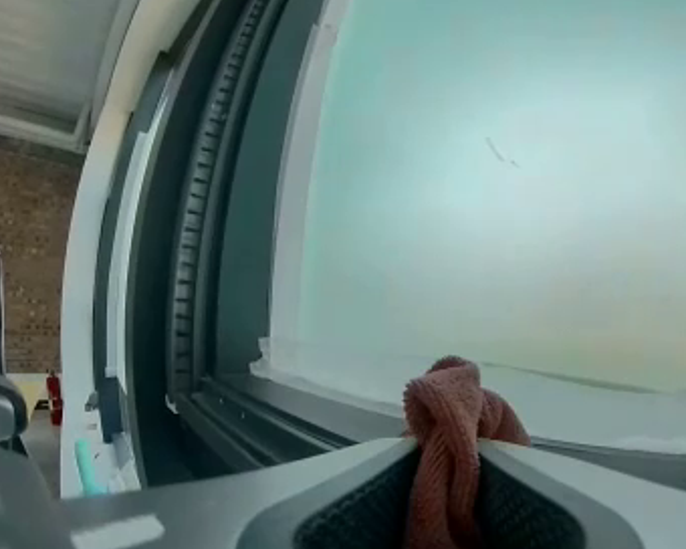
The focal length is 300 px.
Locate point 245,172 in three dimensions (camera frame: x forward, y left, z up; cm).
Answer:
(29.4, 9.5, 9.5)

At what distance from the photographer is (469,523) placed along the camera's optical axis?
73 mm

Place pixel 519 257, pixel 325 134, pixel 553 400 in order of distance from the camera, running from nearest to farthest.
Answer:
pixel 553 400 < pixel 519 257 < pixel 325 134

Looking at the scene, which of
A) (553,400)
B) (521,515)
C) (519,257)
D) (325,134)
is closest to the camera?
(521,515)

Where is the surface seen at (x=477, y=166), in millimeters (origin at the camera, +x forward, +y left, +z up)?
(161, -75, 65)

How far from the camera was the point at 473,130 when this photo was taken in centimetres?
16.6

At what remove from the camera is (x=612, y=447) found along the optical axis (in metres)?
0.086

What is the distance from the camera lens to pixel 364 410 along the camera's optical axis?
187 millimetres

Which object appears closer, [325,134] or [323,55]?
[325,134]

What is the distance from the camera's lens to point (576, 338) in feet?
0.358

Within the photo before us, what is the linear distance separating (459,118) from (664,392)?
0.635 ft

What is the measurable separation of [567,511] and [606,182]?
0.141 metres

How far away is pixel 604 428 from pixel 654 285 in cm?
7.1

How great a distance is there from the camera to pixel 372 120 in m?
0.237

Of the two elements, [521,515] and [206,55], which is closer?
[521,515]

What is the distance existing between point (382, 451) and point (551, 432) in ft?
0.292

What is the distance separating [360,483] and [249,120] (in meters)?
0.317

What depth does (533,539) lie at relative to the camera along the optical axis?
0.050 meters

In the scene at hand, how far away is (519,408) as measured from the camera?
0.125 metres

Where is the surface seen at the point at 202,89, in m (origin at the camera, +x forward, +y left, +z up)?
(0.304, 0.156, 0.189)

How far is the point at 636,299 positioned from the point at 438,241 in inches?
4.44

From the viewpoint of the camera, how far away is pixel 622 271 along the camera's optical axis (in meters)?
0.097

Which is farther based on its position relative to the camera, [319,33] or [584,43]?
[319,33]
